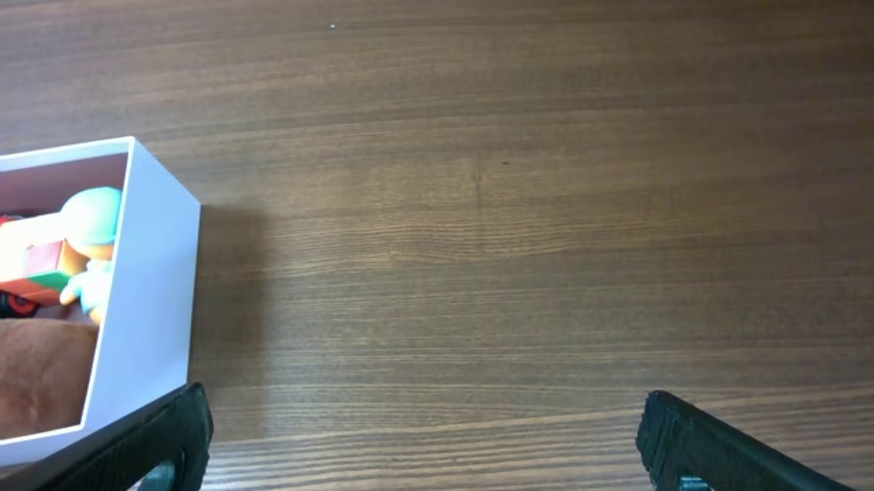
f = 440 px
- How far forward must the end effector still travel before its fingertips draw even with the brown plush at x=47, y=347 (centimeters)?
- 14 cm in the pointing direction.
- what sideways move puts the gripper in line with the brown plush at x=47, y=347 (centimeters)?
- Probably 23 cm left.
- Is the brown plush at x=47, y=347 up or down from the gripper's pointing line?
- Move down.
